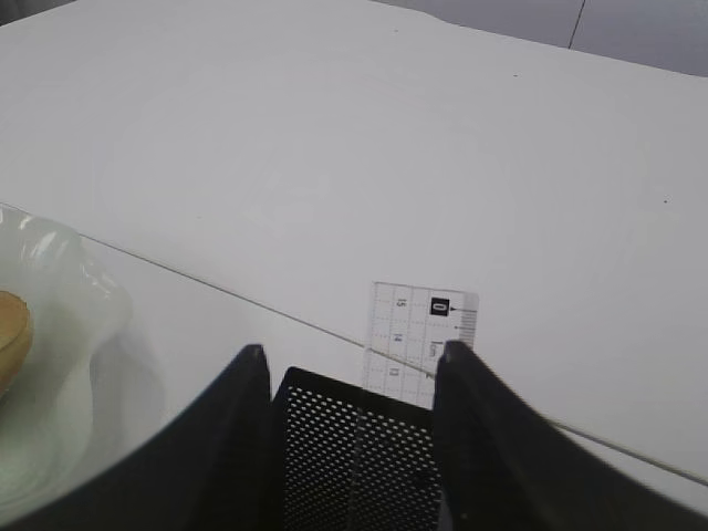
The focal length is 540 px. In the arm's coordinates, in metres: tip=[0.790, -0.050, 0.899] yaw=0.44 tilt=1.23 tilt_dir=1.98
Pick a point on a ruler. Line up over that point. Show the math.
Ruler: pixel (406, 343)
Going straight down, the gripper lands at: (332, 485)
Gap right in the picture ≈ 0.018 m
Gap up in the picture ≈ 0.019 m
Picture right, in the arm's axes = (cos(yaw), sin(yaw)) = (cos(0.44), sin(0.44)) = (0.905, 0.426)
Picture up, in the arm's axes = (-sin(yaw), cos(yaw)) = (-0.426, 0.905)
Move = gap right · picture right + gap up · picture up = 0.018 · (0.905, 0.426) + 0.019 · (-0.426, 0.905) = (0.008, 0.025) m
Target = tip + move = (0.790, -0.050) + (0.008, 0.025) = (0.798, -0.025) m
Length of the move = √(0.008² + 0.025²) = 0.026 m
Lined up before moving (within 0.02 m)? 0.026 ≥ 0.02, so no
